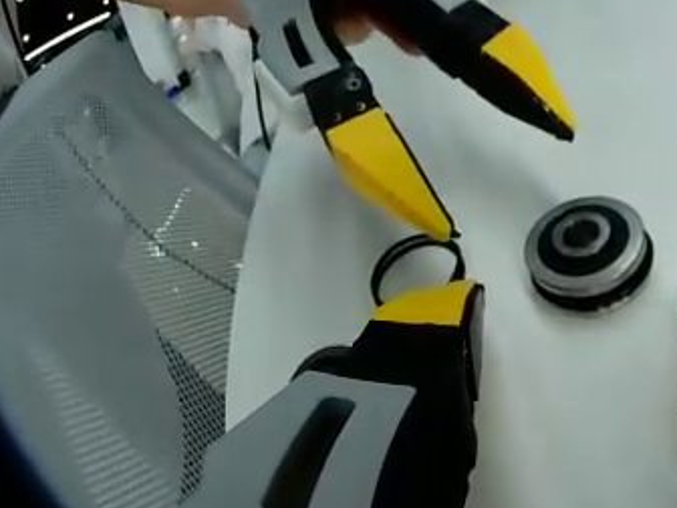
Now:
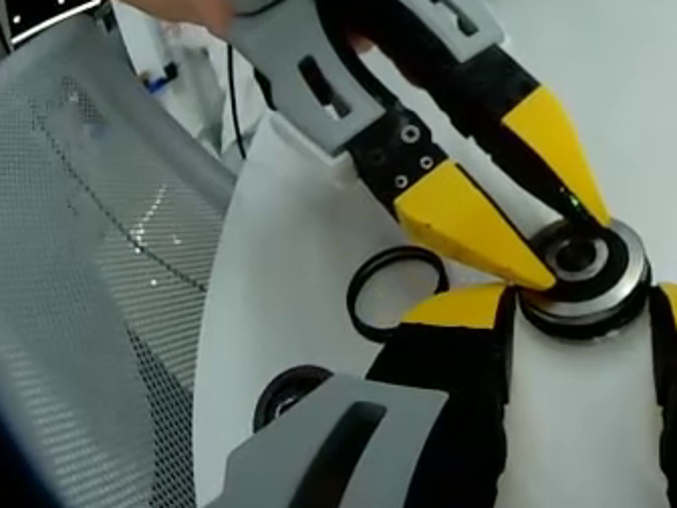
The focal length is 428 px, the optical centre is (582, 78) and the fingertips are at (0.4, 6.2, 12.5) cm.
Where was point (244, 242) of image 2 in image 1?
[270, 237]
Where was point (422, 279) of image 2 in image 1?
[440, 263]
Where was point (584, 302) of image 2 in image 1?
[589, 275]
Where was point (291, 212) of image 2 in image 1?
[316, 206]
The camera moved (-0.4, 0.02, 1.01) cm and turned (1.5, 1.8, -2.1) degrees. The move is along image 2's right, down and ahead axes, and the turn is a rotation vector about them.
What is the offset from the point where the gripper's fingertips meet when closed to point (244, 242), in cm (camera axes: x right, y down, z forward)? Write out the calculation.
Same point in image 1: (270, 237)
Lens distortion: too large to triangulate
Depth ≈ 16.1 cm
Right of the camera ≈ -17.8 cm
Down from the camera ≈ 8.7 cm
Offset = (right, down, depth) - fingertips = (-17.8, 8.7, 16.1) - (0.4, 6.2, 12.5) = (-18.2, 2.5, 3.6) cm
If I closed now, would that point be between the fingertips? no
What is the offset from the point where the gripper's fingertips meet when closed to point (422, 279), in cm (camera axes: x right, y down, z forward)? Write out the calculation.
Same point in image 1: (440, 263)
Lens distortion: too large to triangulate
Depth ≈ 14.0 cm
Right of the camera ≈ -6.0 cm
Down from the camera ≈ 7.5 cm
Offset = (right, down, depth) - fingertips = (-6.0, 7.5, 14.0) - (0.4, 6.2, 12.5) = (-6.4, 1.3, 1.5) cm
If I closed now, would that point be between the fingertips? no
